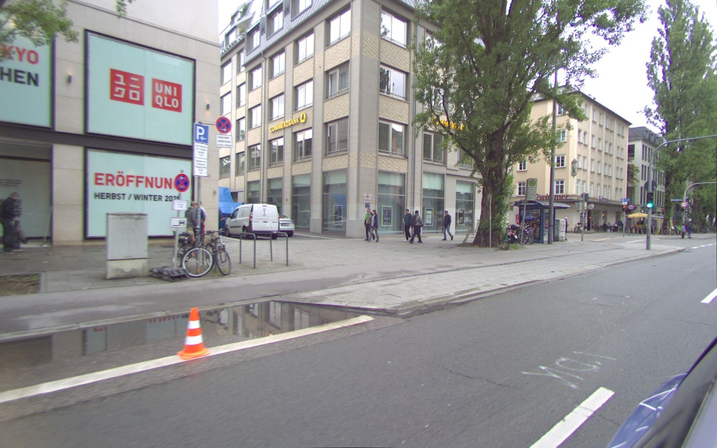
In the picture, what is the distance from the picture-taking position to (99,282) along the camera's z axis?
761cm

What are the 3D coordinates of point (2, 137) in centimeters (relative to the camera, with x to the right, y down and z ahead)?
(-1165, -262, 1231)

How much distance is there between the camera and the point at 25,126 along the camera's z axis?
40.7 feet

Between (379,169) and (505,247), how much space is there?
9123mm

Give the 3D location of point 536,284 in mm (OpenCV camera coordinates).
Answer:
(4269, 1457, 8653)

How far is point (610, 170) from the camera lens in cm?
5068

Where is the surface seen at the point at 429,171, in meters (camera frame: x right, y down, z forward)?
(5.43, -3.28, 26.51)

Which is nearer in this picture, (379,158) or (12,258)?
(12,258)

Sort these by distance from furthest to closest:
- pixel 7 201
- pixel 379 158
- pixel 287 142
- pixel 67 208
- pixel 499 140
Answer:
pixel 287 142
pixel 379 158
pixel 499 140
pixel 67 208
pixel 7 201

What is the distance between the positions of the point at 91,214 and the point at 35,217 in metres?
2.67

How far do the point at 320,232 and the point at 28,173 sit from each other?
15.0 m

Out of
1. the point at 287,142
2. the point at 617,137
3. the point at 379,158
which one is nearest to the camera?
the point at 379,158

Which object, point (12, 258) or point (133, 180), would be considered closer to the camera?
point (12, 258)

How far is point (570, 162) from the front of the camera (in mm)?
43575

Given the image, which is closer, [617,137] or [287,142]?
[287,142]

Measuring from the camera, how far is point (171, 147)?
50.5 feet

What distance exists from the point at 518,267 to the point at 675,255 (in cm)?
1147

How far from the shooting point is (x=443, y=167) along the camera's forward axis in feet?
89.0

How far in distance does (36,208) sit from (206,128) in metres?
10.3

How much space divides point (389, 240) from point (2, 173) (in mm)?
16634

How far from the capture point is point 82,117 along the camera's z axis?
13.4 metres

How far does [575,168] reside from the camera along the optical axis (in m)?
43.0

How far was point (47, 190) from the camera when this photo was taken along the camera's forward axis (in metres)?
14.4
